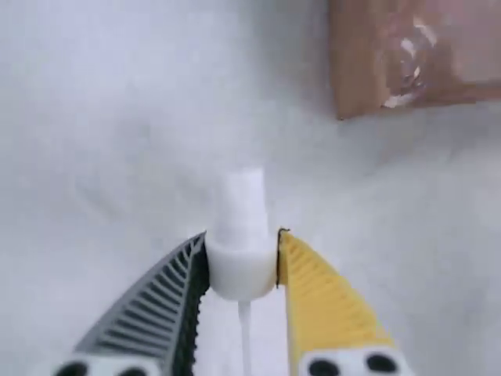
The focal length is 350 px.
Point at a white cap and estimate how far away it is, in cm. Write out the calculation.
Location: (240, 247)
Endpoints: (231, 173), (248, 300)
Size in pixels = sqrt((248 - 231)**2 + (300 - 173)**2) = 128 px
Real size ~ 4.2 cm
Distance from the camera = focal length * real size / size in pixels = 350 * 4.2 / 128 = 11.5 cm
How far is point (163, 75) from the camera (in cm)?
17.0
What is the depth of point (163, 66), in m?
0.170
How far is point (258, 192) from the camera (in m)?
0.116
